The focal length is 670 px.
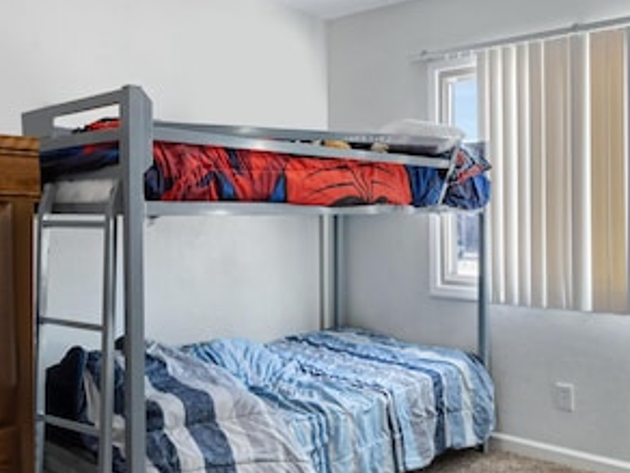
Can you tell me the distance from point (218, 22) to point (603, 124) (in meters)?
1.90

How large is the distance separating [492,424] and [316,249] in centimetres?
136

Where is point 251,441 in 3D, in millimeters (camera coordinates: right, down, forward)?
(-194, 653, 2187)

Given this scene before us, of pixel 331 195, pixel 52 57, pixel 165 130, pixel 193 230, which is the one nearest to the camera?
pixel 165 130

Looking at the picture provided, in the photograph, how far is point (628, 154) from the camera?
2.69m

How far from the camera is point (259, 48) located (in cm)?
353

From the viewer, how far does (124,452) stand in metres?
1.97

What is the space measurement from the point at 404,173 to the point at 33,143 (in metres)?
1.38

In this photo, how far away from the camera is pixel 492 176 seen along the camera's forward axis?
3.15m

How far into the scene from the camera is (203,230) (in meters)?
3.28

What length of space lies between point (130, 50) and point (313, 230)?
1382 millimetres

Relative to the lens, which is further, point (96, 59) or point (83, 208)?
point (96, 59)

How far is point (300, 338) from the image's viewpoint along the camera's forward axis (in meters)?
3.60

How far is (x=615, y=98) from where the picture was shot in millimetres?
2707

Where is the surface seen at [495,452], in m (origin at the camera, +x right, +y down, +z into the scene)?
(0.89, 1.05, 3.21)

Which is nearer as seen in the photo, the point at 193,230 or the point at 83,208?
the point at 83,208

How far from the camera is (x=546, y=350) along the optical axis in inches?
120

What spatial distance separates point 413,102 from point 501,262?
3.18 feet

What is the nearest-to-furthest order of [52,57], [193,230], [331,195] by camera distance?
[331,195] < [52,57] < [193,230]

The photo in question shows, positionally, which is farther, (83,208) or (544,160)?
(544,160)

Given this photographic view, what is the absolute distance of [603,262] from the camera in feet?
9.20

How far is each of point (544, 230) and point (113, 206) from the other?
1.95m

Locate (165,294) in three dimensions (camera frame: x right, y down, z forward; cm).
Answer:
(-67, 26, 313)
